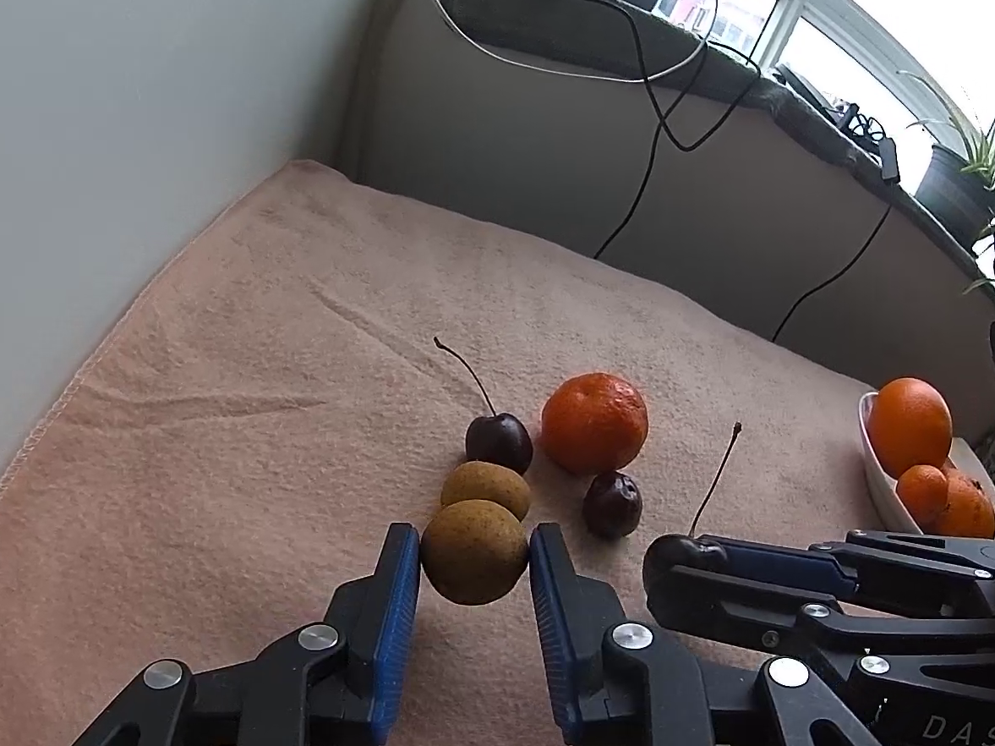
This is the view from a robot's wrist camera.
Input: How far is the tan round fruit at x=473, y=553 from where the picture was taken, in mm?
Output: The distance between the lens and the tan round fruit at x=473, y=553 is 121 mm.
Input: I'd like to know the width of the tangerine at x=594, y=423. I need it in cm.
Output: The breadth of the tangerine at x=594, y=423 is about 4 cm.
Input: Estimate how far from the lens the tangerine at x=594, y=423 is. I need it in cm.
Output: The tangerine at x=594, y=423 lies at roughly 18 cm from the camera.
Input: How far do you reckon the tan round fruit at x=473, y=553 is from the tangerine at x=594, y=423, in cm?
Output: The real-world distance between the tan round fruit at x=473, y=553 and the tangerine at x=594, y=423 is approximately 8 cm.
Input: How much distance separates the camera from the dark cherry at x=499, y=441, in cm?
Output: The distance between the lens and the dark cherry at x=499, y=441 is 17 cm.
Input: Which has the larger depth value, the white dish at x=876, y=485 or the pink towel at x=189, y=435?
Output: Between the pink towel at x=189, y=435 and the white dish at x=876, y=485, the one that lies farther from the camera is the white dish.
